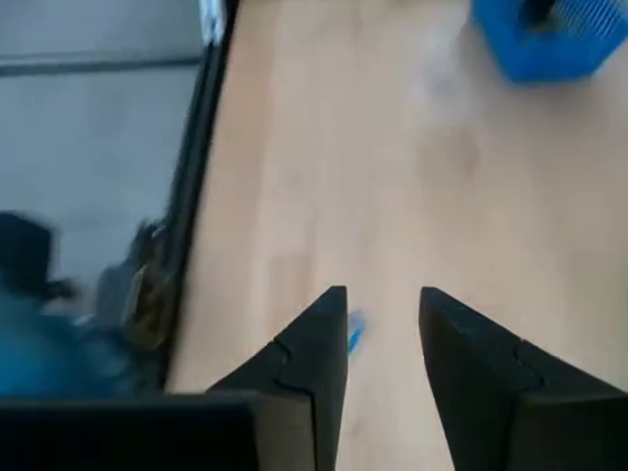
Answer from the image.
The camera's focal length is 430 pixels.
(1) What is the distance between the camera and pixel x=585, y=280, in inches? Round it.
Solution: Looks like 12 in.
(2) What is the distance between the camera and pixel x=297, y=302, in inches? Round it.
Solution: Looks like 12 in.
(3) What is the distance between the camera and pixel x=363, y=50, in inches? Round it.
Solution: Looks like 18 in.
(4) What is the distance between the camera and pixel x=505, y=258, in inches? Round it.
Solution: Looks like 12 in.
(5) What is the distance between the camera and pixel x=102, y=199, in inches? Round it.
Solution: Looks like 57 in.
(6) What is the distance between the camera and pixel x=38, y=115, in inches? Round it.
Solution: Looks like 66 in.
